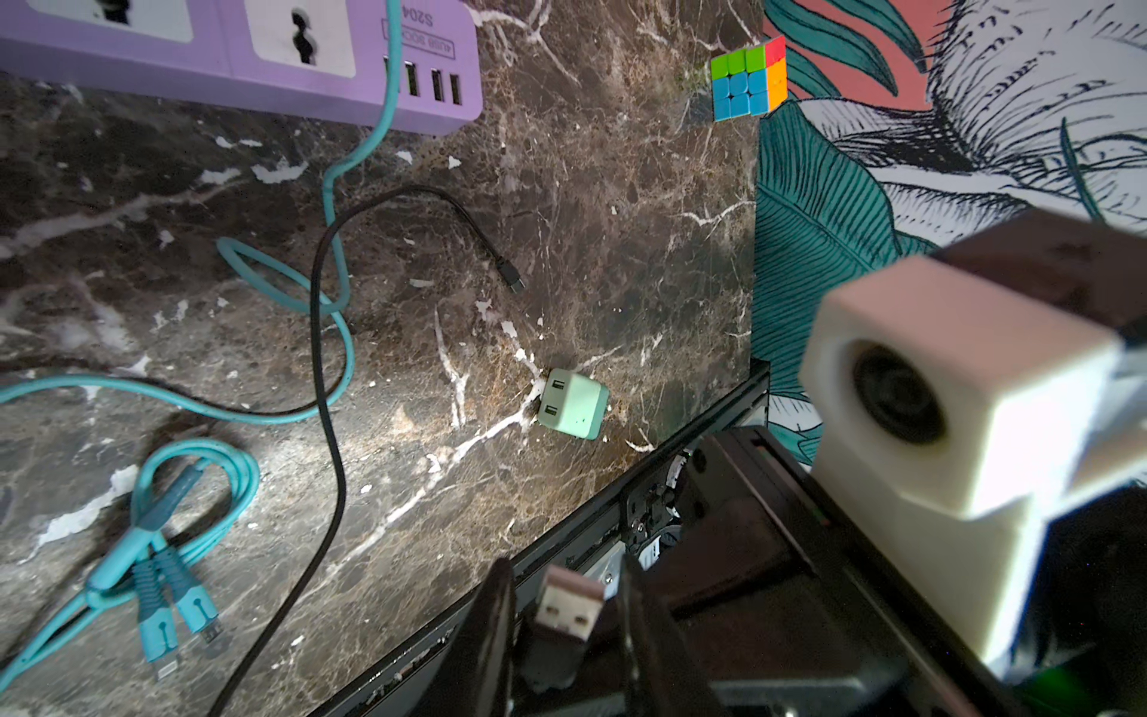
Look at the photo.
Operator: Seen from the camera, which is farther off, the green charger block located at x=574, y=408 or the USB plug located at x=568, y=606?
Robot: I think the green charger block.
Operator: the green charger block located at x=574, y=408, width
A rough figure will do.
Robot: Around 49 mm, I'd say.
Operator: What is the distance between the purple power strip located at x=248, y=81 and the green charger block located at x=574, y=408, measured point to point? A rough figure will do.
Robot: It comes to 226 mm.
